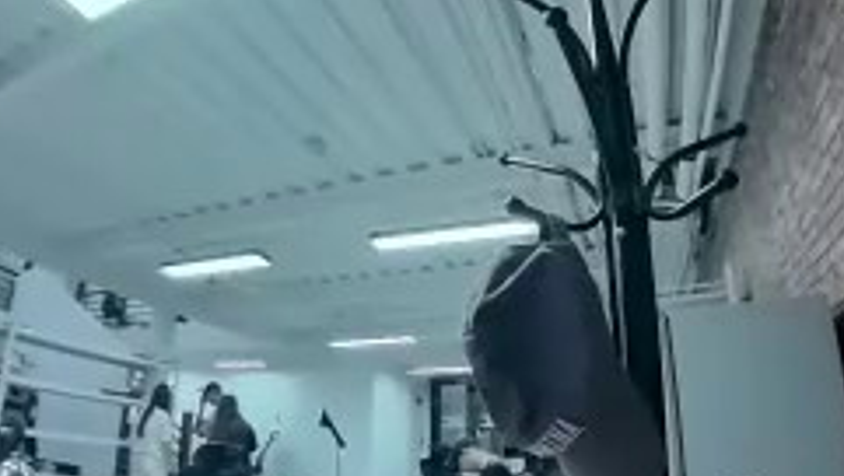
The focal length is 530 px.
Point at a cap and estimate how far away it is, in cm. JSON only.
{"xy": [544, 358], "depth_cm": 46.7}
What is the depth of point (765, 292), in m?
2.33
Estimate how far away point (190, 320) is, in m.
4.33
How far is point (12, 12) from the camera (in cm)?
204.3
